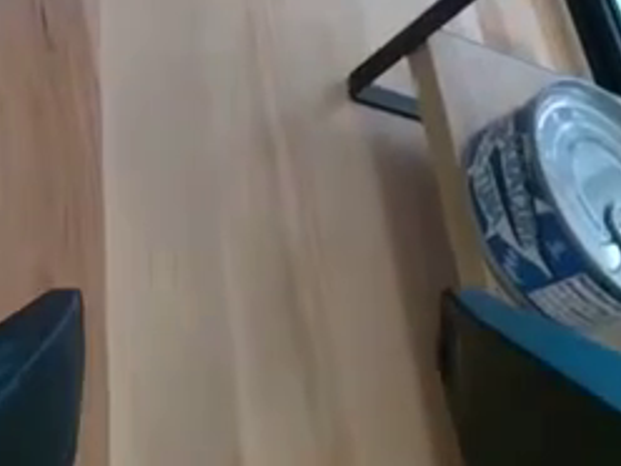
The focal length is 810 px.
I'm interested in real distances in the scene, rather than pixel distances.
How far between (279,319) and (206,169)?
0.057 meters

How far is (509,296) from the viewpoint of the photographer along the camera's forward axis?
0.281 m

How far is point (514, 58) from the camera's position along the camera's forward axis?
34.8 centimetres

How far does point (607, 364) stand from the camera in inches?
3.40

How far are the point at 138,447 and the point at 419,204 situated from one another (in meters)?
0.168

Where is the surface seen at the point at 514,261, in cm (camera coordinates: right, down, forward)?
(6.4, 0.9, 27.3)

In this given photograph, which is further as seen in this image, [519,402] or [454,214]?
[454,214]

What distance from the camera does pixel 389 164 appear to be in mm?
345

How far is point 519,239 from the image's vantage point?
27.0cm

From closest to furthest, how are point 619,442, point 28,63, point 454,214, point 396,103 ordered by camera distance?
point 619,442 < point 28,63 < point 454,214 < point 396,103

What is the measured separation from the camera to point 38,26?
10.14 inches

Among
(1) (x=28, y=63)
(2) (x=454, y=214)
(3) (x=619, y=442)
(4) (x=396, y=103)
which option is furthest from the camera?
(4) (x=396, y=103)

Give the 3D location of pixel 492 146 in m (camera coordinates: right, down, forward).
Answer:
(0.060, -0.030, 0.285)

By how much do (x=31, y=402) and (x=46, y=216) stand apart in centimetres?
16.4

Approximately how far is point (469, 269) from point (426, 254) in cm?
5.2

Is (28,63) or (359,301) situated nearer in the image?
(28,63)

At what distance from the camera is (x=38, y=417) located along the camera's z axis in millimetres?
81

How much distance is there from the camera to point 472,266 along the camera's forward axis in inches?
11.20

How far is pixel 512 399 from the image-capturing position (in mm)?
91

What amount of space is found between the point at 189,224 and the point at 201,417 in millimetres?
63

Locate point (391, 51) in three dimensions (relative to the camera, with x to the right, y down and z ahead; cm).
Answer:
(3.1, -7.2, 32.5)

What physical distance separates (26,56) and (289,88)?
0.365 ft

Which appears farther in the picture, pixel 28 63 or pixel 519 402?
pixel 28 63
